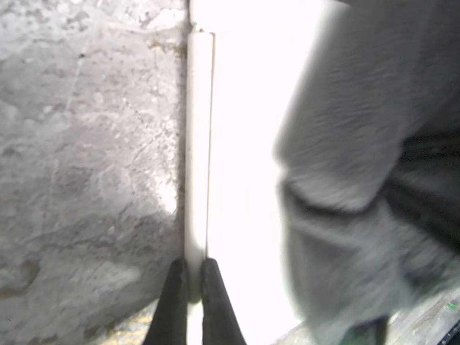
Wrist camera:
(1) After a 60 millimeters push forward along its pointing axis, is the end effector still shy of the dark grey cloth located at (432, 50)?
Solution: No.
(2) For alignment with the dark grey cloth, would you move the gripper left or right?
Solution: Right.
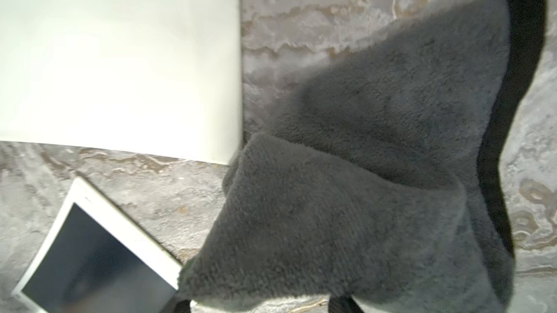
(3) After a 230 millimeters push forward along its pointing axis, is the end effector still shy of the tablet?
Solution: No.
(4) For alignment with the tablet, would you move the gripper left or right?
Solution: Left.
